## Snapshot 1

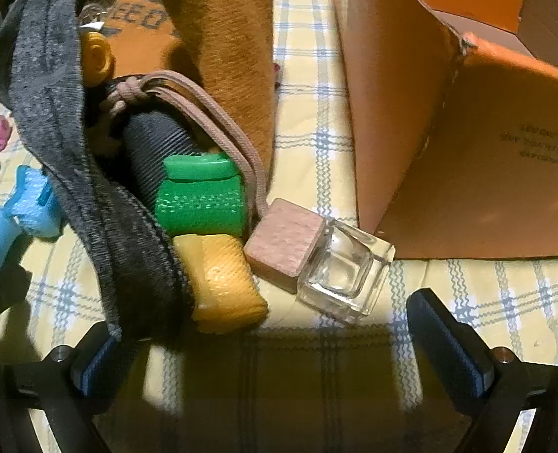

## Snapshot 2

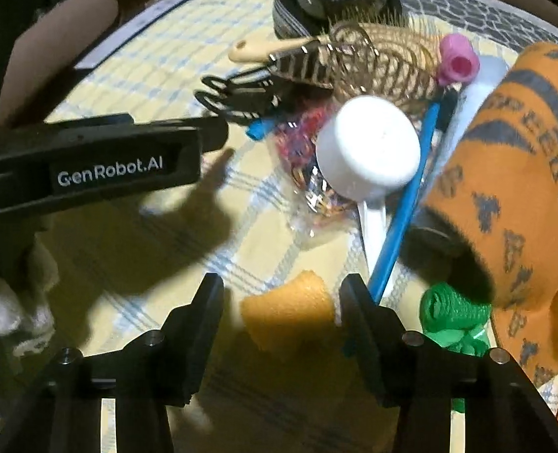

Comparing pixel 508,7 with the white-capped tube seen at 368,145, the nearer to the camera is the white-capped tube seen at 368,145.
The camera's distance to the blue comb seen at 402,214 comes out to 12.1 centimeters.
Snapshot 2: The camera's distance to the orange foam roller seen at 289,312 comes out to 12.2 centimeters.
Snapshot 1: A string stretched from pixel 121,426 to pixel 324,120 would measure 18.5 centimeters.
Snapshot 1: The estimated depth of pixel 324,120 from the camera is 16.0 centimeters.
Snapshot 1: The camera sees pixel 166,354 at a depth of 11.8 centimeters.
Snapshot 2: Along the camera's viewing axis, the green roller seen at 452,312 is 10.6 centimeters out.
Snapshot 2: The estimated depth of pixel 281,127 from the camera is 16.9 centimeters.
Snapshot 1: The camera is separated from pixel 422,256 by 12.8 centimeters.
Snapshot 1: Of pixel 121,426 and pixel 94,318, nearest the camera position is pixel 121,426.
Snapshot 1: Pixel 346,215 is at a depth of 13.8 centimeters.
